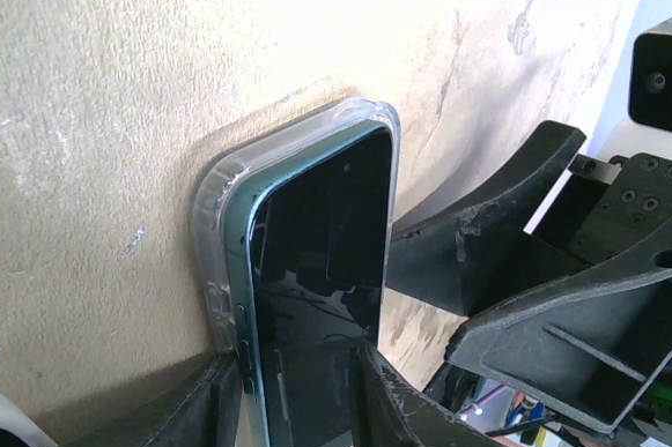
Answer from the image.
How distant is the phone located at (x=298, y=231) from the gripper fingertips (cm)?

4.0 centimeters

